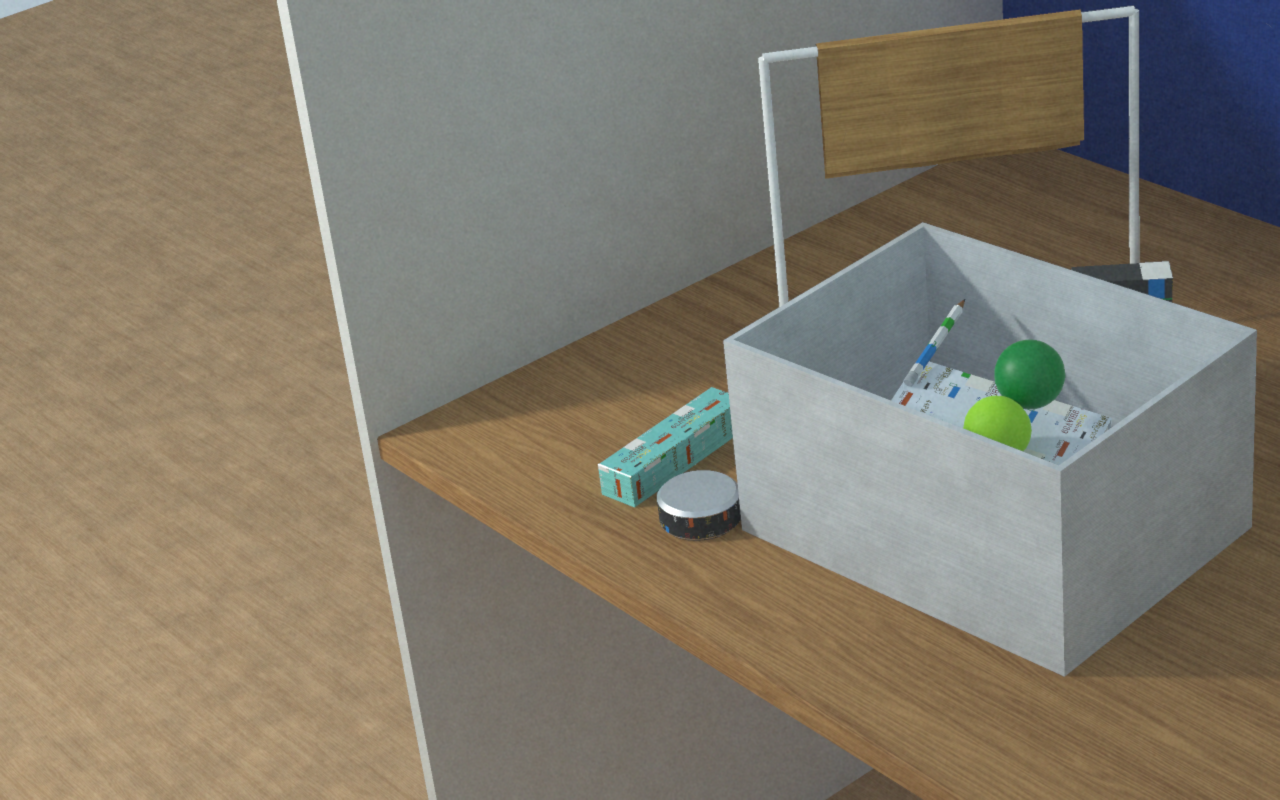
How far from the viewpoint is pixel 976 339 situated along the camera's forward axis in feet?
8.352

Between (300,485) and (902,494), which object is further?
(300,485)

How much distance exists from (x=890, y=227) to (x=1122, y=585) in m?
0.875

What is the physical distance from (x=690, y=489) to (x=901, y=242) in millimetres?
333

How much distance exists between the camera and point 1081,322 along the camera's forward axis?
242.7 cm

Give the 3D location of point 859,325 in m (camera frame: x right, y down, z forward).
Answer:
(0.224, -0.076, 2.503)

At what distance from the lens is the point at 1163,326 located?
235.1 centimetres

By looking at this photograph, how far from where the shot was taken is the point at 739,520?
97.74 inches

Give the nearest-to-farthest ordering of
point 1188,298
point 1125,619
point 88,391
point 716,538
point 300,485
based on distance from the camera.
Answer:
point 1125,619 → point 716,538 → point 1188,298 → point 300,485 → point 88,391

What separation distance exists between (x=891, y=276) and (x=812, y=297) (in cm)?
12.2

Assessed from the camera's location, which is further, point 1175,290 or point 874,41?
point 1175,290

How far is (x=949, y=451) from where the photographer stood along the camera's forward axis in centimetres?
220.0

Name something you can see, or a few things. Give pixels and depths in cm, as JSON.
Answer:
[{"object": "pencil", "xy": [934, 344], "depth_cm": 243.5}, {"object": "ball", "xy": [1030, 373], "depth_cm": 229.9}]

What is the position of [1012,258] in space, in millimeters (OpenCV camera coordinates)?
(373, -142, 2458)

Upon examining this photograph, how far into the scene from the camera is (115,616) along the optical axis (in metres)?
4.046

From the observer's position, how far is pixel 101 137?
578.8 centimetres

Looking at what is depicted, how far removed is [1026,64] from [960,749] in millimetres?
775

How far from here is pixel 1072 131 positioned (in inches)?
101.85
